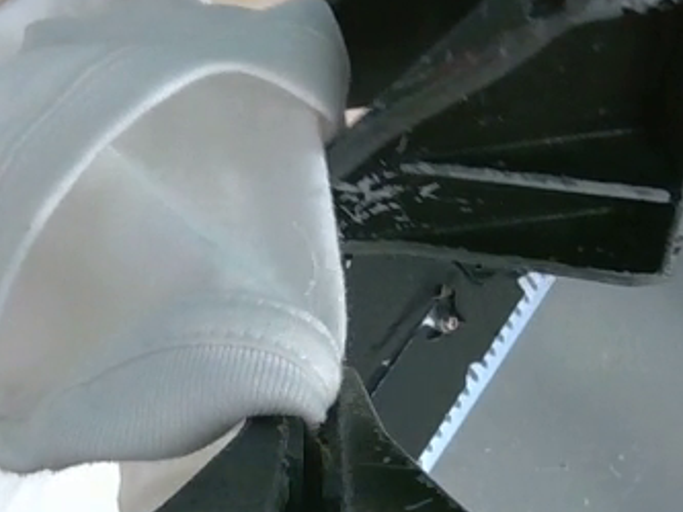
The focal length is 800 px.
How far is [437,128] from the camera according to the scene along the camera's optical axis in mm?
145

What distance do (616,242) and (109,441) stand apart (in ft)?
0.314

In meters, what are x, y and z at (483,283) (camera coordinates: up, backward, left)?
(-0.017, -0.496, -0.087)

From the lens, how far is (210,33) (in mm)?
144

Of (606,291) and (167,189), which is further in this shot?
(606,291)

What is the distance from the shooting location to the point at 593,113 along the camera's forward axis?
14.4 cm

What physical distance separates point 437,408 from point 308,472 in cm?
38.6

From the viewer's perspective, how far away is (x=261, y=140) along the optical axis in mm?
141

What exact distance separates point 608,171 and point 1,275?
105 mm

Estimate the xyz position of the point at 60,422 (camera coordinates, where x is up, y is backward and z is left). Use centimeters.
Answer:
(-2.4, -11.3, 4.1)

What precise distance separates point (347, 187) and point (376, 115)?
1.7cm

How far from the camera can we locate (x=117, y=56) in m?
0.139

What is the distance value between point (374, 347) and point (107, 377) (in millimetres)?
344

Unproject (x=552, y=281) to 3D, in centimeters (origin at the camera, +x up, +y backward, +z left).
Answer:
(-1.7, -53.9, -14.0)

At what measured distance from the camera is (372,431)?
0.112 meters

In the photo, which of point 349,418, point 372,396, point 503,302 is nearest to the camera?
point 349,418

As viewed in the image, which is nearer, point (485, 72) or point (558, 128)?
point (485, 72)

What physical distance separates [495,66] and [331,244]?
3.9 cm

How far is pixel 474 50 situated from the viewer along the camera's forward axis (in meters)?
0.124

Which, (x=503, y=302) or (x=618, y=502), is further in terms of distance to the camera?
(x=618, y=502)

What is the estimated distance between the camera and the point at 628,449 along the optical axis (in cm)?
58.3

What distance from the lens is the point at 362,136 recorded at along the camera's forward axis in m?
0.145

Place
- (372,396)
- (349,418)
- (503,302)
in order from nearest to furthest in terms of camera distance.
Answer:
(349,418), (372,396), (503,302)
